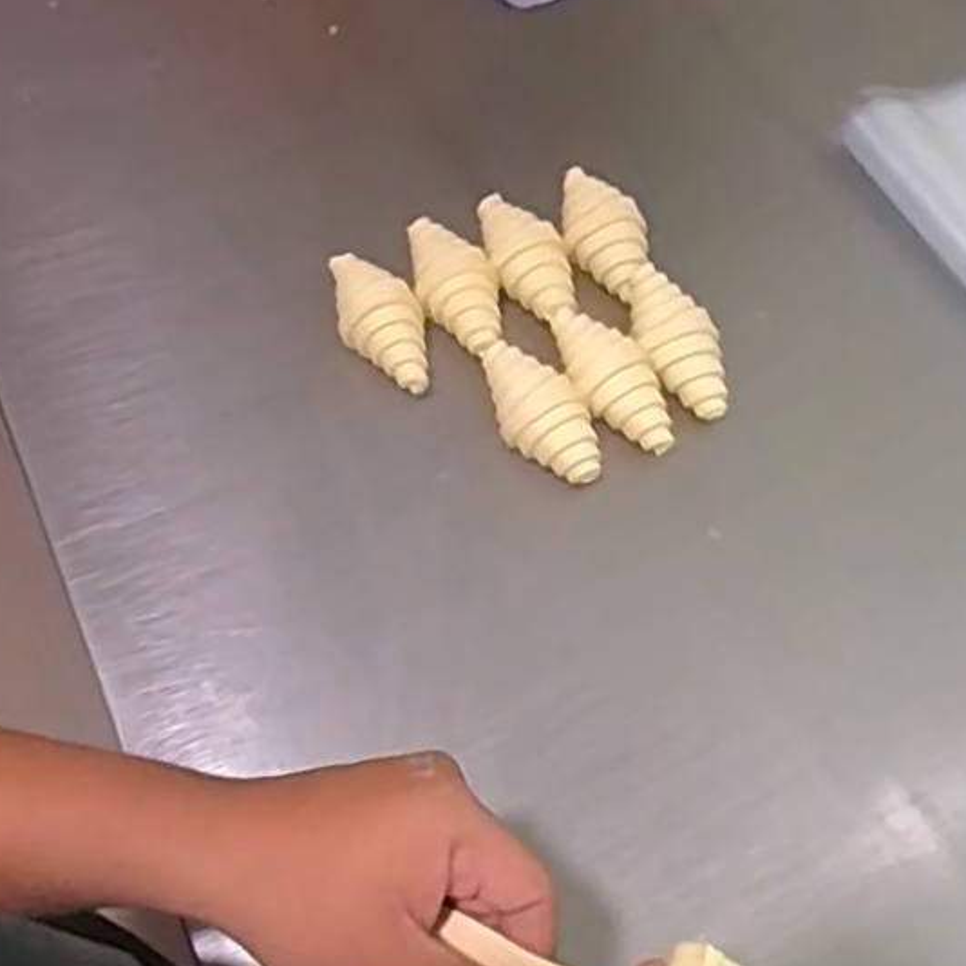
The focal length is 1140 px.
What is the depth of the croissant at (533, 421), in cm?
65.1
